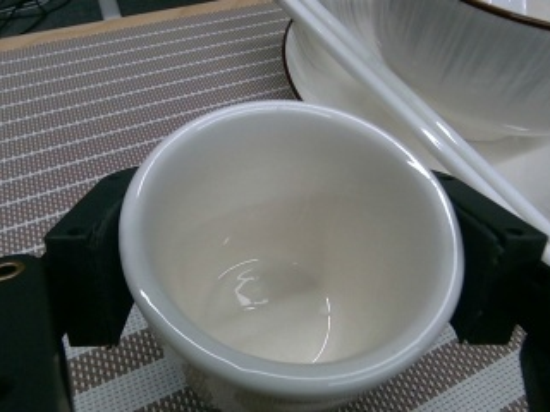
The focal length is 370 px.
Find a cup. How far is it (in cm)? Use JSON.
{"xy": [287, 249], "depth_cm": 12.6}
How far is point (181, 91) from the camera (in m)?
0.197
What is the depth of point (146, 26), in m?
0.232
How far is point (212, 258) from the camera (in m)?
0.116
